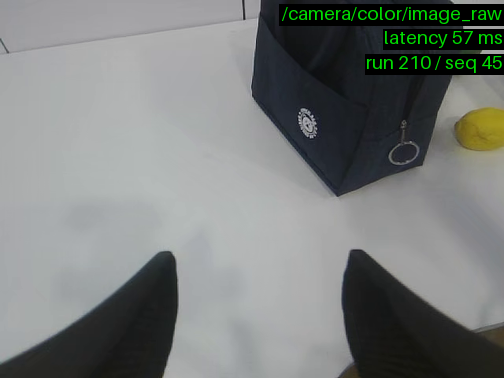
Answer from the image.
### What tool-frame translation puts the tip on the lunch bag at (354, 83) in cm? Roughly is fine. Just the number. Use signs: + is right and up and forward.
[9, 2, 26]

